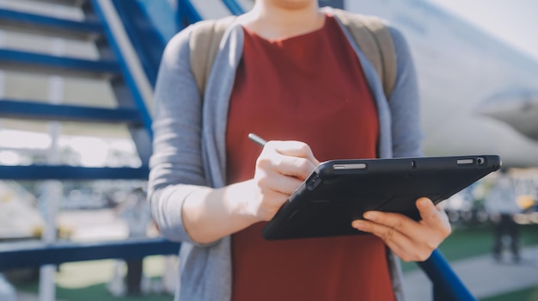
> Which of the black tablet and the cardigan sleeve at x=175, y=139 is at the front, depth-wise?
The black tablet.
> What distance separates the beige backpack strap at x=373, y=45 from the camera? Roughly is fine.
Approx. 109 cm.
> the camera and the point at x=323, y=147 less than 200 cm apart?
Yes.
> How far would I have to move to get from the black tablet at x=372, y=191 to the beige backpack strap at x=373, y=45 in a straight line? Roughly is fine.
Approx. 33 cm.
> In this photo, does the point at x=401, y=234 lie less than 60 cm from the point the shot was taken from?
No.
> is the camera less than 200 cm away from the point at x=328, y=136
Yes.
> How far is the point at x=228, y=154 from where the picture was taken? Roughly is fine.
Approx. 104 cm.
